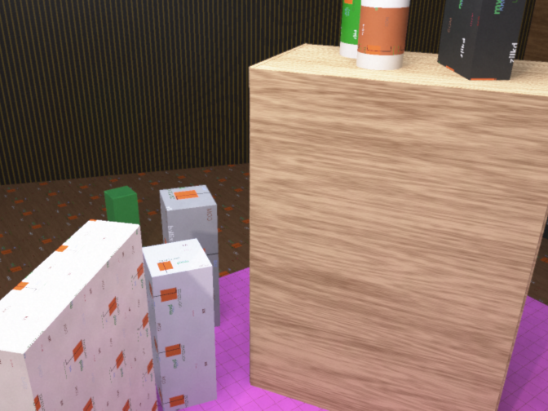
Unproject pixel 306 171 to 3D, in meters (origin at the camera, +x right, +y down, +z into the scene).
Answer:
(0.035, -0.036, 0.586)

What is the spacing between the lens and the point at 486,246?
542 millimetres

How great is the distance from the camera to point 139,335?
0.600 m

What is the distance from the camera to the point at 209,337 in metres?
0.674

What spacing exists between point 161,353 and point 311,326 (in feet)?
0.608

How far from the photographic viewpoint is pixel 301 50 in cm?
67.1

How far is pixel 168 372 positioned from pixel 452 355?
33.8 cm

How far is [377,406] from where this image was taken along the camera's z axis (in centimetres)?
67.4

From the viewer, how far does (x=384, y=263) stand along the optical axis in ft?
1.946

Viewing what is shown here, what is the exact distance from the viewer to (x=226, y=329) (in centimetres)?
85.6

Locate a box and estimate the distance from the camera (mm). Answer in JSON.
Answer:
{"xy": [181, 323], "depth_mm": 649}

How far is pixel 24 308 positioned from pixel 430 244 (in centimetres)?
38.7

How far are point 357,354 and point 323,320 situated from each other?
58mm

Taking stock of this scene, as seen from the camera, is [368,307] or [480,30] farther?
[368,307]

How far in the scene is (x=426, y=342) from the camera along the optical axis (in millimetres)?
611

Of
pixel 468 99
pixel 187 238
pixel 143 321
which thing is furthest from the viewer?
pixel 187 238

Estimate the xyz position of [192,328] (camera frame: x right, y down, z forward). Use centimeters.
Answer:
(-9.9, 14.9, 65.8)

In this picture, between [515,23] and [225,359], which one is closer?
[515,23]
